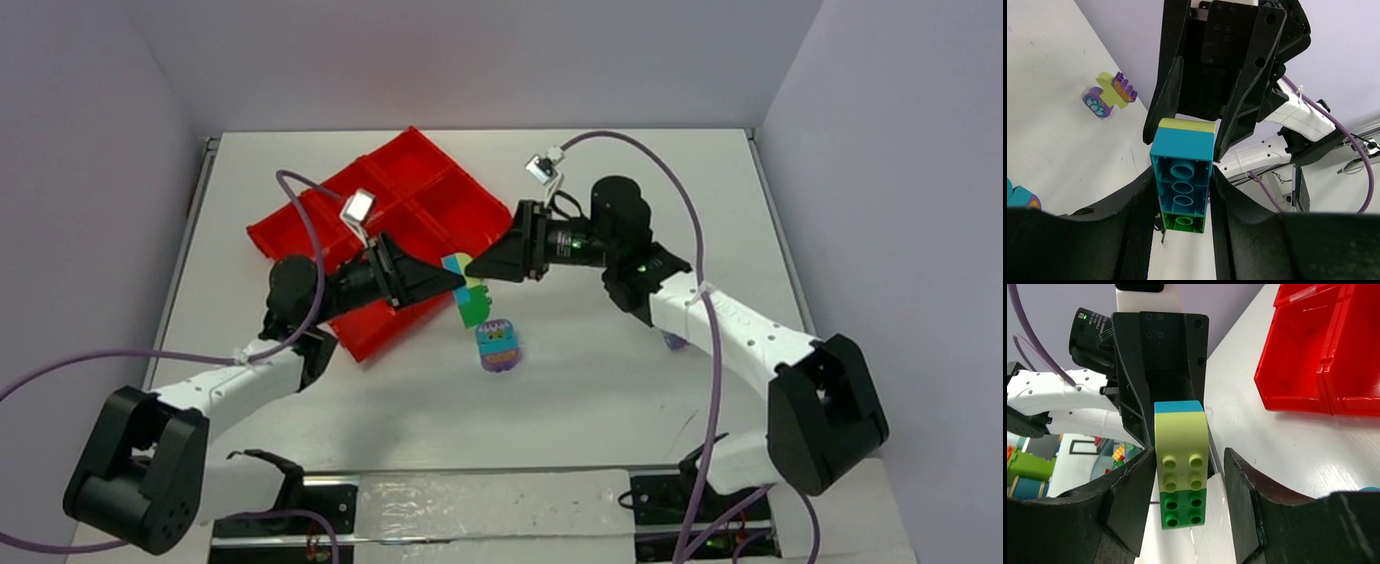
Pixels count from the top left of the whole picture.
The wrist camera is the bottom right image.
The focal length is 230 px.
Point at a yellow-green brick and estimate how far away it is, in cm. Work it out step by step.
Location: (1180, 452)
Edges: (1180, 411), (1184, 490)
Apparent span = sqrt((1184 - 1180)^2 + (490 - 411)^2) = 79 px
Physical span ≈ 5.0 cm
Distance = focal length * physical span / apparent span = 230 * 5.0 / 79 = 14.6 cm
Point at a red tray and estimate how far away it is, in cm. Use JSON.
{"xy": [1322, 360], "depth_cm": 29.1}
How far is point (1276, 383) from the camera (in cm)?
40.1
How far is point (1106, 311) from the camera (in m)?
0.588
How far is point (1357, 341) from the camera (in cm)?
29.9
